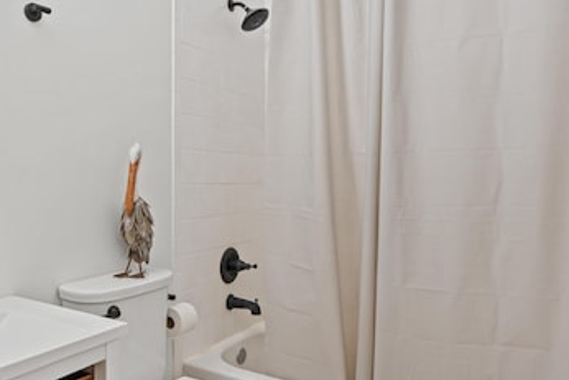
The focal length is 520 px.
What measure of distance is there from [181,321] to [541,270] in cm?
110

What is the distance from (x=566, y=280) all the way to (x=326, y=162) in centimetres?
79

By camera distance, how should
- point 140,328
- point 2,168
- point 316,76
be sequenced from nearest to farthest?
point 2,168, point 140,328, point 316,76

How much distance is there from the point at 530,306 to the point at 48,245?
142 centimetres

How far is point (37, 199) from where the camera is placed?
139cm

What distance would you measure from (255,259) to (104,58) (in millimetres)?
1203

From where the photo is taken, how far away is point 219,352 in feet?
6.88

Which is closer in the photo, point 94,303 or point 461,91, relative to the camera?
point 94,303

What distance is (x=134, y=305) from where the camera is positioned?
149 cm

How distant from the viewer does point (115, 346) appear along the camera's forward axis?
110cm

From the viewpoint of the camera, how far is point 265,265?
2028 millimetres

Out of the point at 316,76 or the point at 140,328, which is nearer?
the point at 140,328

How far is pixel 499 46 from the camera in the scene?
1.67m

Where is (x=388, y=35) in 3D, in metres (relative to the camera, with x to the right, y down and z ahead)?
(0.33, -0.51, 1.76)

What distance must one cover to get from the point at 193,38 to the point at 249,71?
1.38 ft

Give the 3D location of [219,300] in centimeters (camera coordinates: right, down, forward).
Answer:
(-29, 47, 222)

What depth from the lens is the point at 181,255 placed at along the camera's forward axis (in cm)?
199

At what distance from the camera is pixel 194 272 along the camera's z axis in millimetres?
2060

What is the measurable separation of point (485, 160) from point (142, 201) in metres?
1.09

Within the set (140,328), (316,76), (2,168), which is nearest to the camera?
(2,168)

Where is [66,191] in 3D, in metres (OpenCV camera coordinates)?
(-0.66, 0.01, 1.48)

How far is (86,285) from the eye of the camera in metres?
1.46
